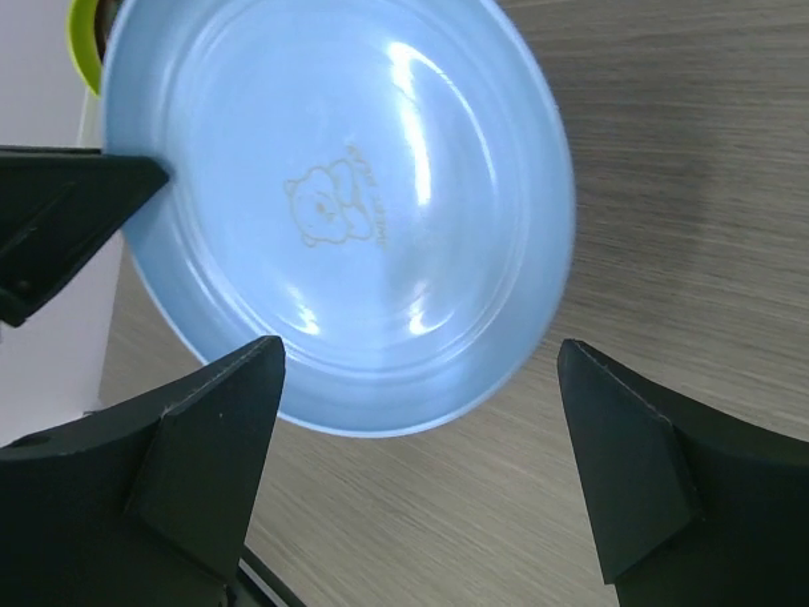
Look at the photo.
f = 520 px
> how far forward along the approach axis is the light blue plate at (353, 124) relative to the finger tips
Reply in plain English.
The forward distance from the fingertips along the gripper's axis to the light blue plate at (353, 124) is 9.0 cm.
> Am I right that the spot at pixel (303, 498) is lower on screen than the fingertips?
Yes.
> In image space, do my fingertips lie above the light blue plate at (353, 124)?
No.
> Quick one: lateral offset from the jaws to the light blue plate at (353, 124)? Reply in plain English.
Seen from the wrist camera, the light blue plate at (353, 124) is offset from the fingertips by 2.6 cm to the left.
